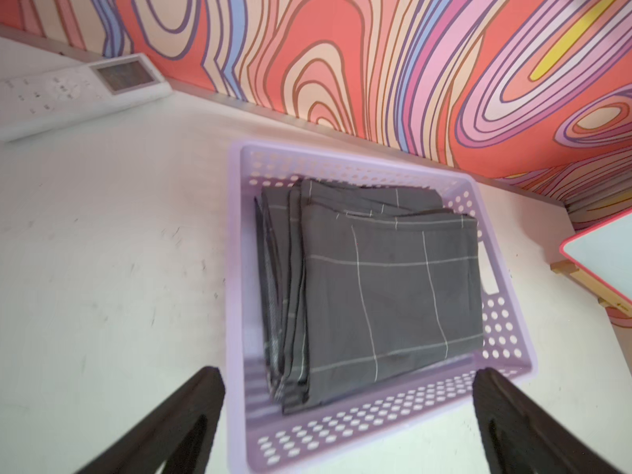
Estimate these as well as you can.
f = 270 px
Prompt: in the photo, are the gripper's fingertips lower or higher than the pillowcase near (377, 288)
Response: Lower

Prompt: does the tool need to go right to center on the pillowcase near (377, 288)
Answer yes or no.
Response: Yes

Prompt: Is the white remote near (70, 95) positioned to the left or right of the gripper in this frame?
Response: left

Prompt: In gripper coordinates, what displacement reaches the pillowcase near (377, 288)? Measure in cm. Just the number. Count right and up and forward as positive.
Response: (3.5, -9.4, 17.3)

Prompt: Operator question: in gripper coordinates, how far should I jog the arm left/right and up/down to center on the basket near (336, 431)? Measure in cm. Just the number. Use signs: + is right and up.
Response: (-0.8, -14.9)

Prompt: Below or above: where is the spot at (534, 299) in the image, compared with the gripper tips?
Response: Above

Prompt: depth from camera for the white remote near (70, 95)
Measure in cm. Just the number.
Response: 26.2

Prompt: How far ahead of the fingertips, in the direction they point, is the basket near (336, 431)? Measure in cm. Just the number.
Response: 6.4

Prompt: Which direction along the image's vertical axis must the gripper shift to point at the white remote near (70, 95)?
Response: up

